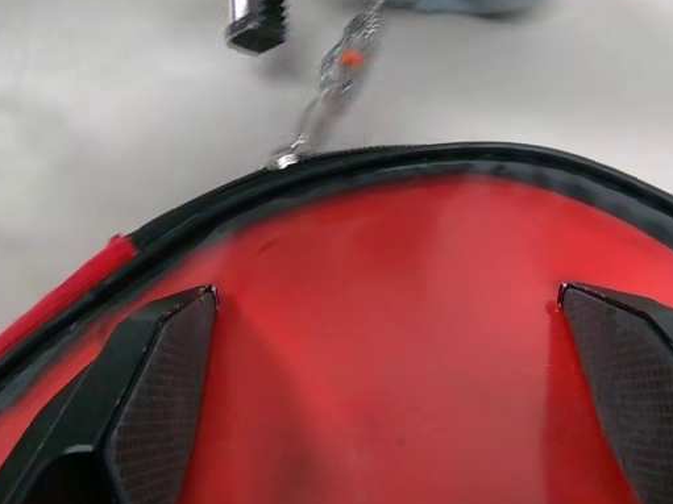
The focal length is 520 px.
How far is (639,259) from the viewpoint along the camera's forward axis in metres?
0.113

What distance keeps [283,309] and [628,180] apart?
85 millimetres

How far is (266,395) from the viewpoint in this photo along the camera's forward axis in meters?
0.094

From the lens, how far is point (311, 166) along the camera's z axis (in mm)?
115

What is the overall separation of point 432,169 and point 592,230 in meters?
0.038

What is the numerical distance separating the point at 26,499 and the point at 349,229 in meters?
0.074

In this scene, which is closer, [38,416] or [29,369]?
[38,416]

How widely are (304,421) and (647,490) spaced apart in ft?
0.177

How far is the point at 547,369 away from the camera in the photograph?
0.098 metres

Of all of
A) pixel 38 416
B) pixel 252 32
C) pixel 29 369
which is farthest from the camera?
pixel 252 32

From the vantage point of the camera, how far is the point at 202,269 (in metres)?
0.106

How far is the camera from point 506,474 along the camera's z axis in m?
0.088

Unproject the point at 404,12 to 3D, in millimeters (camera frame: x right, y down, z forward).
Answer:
(23, -80, 173)

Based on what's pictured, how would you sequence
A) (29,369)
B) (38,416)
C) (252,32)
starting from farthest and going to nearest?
(252,32) > (29,369) > (38,416)

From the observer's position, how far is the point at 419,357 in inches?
3.87

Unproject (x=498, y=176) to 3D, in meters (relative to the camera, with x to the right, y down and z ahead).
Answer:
(0.037, -0.017, 0.119)

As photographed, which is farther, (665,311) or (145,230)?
(145,230)

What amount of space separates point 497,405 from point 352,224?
46 millimetres

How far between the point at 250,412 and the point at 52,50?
140 mm

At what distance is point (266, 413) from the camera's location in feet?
0.304

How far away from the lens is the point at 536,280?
10.8 cm

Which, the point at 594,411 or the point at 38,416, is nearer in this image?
the point at 38,416

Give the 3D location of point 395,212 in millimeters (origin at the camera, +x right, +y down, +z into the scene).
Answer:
(13, -9, 114)
